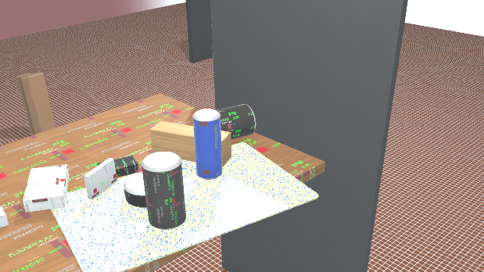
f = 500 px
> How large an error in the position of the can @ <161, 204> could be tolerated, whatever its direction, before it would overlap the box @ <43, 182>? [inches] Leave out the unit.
6.6
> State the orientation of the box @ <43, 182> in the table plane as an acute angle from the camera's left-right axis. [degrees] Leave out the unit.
77
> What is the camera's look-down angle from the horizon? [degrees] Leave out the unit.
26
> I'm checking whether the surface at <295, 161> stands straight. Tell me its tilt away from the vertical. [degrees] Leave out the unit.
90
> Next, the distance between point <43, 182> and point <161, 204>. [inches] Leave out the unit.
10.9
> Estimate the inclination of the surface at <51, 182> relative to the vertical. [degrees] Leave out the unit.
90
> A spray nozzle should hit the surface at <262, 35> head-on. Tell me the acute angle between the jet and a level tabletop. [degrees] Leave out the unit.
0
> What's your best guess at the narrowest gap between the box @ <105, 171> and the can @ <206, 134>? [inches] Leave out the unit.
6.3
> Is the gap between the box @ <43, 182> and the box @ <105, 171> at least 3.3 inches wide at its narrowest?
No
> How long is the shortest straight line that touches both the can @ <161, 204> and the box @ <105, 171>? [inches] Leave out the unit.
5.2
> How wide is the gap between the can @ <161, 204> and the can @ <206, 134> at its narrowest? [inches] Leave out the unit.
4.5
